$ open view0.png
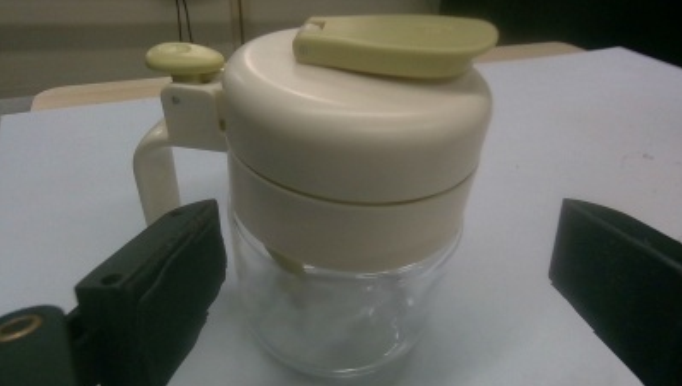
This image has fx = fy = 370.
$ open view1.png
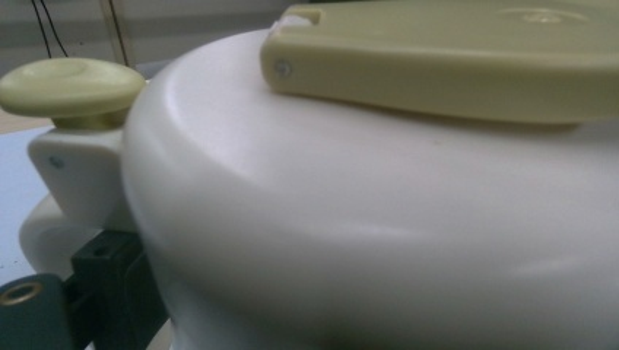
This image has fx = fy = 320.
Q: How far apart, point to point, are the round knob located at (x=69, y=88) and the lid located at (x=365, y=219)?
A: 0.068 meters
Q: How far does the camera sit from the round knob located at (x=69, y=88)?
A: 0.067 meters
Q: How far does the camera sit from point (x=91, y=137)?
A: 0.068 meters
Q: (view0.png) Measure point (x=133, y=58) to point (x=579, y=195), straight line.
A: 1.370 meters
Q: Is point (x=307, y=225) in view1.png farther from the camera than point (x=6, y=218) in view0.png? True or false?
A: false
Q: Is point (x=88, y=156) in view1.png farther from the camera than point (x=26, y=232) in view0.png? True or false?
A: false
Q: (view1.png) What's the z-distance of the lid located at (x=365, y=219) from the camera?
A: 0.045 meters
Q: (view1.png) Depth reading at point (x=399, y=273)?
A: 0.042 meters
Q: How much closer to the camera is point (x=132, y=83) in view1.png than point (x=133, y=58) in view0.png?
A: 1.162 meters
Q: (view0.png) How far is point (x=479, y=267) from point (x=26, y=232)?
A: 0.245 meters
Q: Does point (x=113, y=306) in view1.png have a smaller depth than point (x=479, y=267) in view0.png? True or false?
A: true
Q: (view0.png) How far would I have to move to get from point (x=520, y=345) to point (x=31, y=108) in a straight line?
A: 0.430 meters
